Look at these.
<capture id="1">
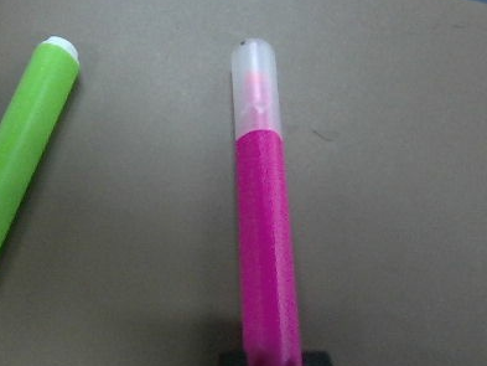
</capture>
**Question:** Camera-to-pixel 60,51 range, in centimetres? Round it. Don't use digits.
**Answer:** nineteen centimetres

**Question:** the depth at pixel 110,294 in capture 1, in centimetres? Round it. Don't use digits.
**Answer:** seventeen centimetres

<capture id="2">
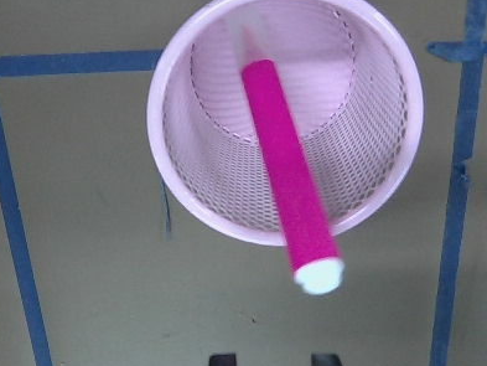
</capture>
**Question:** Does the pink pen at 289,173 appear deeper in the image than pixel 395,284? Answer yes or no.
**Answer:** no

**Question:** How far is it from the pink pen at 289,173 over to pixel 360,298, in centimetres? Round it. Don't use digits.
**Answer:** fifteen centimetres

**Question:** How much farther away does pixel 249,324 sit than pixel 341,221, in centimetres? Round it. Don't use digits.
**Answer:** thirteen centimetres

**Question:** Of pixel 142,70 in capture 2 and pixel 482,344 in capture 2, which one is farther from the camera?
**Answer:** pixel 482,344 in capture 2

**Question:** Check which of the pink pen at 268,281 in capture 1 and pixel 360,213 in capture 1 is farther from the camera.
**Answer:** pixel 360,213 in capture 1

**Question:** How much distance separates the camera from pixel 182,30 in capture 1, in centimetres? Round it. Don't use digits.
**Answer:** twenty-one centimetres

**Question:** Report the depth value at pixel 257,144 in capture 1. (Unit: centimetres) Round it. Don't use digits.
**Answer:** eighteen centimetres

